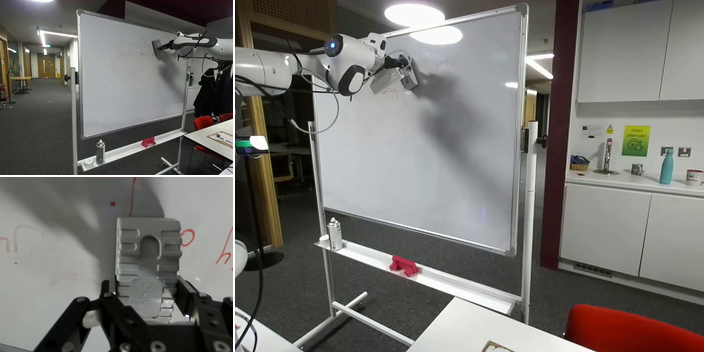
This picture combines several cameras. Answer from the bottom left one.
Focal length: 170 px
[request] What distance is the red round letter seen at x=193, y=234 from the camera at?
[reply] Around 19.9 centimeters.
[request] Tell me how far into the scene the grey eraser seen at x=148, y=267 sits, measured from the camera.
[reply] Around 14.7 centimeters.
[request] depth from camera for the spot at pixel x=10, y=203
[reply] Around 16.7 centimeters.
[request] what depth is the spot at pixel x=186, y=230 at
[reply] Around 19.7 centimeters.
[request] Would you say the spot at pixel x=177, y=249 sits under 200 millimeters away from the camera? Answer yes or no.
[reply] Yes.
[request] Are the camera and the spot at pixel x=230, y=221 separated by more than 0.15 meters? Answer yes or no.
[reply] Yes.
